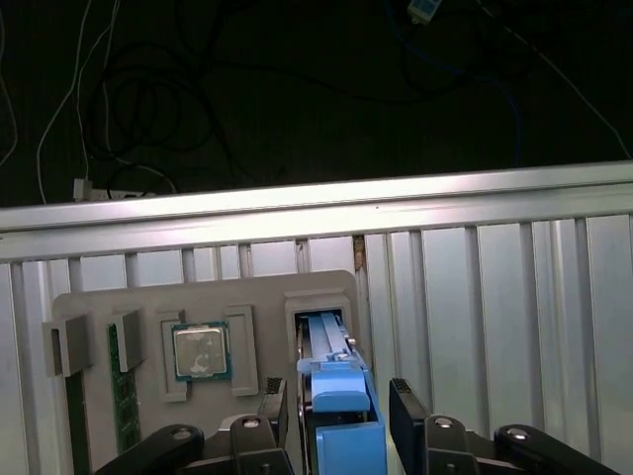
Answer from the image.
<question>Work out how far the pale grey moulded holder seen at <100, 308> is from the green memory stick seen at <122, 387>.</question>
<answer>5.4 cm</answer>
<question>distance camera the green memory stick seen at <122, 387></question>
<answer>24.5 cm</answer>
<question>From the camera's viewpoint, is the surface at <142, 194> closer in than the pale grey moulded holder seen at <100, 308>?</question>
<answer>nope</answer>
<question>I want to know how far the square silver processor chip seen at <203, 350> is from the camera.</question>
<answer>25.1 cm</answer>
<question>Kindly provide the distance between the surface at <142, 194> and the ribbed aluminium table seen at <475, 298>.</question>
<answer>102.8 cm</answer>
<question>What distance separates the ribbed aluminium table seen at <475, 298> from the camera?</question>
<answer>27.6 cm</answer>
